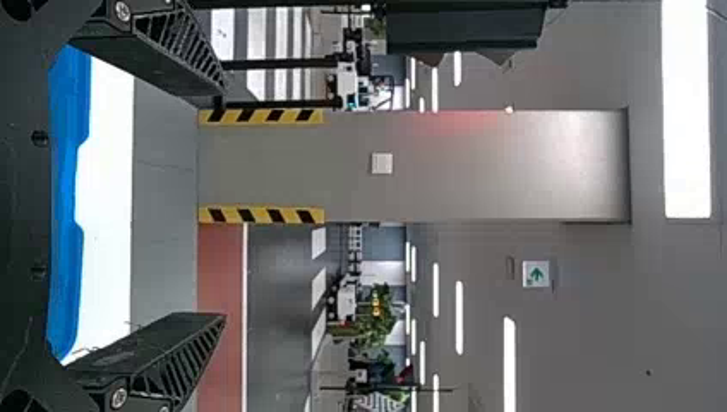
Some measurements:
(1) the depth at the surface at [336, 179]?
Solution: around 2.32 metres
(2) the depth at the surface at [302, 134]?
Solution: around 2.34 metres
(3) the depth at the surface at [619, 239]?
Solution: around 2.35 metres
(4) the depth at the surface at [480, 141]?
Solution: around 2.30 metres
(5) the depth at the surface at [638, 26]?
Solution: around 2.20 metres
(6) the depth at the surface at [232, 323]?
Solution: around 3.01 metres
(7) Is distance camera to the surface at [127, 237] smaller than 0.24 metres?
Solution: no
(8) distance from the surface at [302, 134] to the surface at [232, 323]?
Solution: around 1.70 metres
